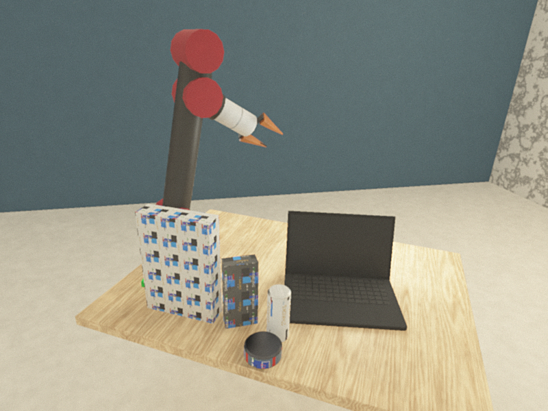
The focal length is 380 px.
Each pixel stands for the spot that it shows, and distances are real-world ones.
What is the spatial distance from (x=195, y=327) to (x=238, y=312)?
0.116 meters

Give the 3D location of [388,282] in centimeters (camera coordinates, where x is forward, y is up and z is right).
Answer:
(110.4, -22.6, 33.5)

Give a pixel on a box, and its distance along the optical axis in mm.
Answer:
(181, 261), 892 mm

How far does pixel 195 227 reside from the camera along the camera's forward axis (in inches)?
33.16

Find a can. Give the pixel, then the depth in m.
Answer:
[262, 350], 0.817 m

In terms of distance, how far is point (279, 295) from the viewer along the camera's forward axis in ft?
2.740

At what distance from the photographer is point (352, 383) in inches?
30.92

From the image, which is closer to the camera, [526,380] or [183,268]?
[183,268]

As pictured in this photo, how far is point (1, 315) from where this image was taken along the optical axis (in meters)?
2.001

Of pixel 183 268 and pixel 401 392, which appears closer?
pixel 401 392

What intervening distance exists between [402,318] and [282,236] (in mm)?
537

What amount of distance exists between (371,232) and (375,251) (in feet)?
0.187

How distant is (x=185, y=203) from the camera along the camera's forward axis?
3.633ft

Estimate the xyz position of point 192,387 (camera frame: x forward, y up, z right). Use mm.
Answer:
(1622, -784, -353)

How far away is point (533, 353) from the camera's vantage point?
1862 millimetres

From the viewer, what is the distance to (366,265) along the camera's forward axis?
1115 mm

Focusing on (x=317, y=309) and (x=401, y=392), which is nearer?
(x=401, y=392)

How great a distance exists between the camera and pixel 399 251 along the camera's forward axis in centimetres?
129.6

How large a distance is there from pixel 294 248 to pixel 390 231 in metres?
0.284
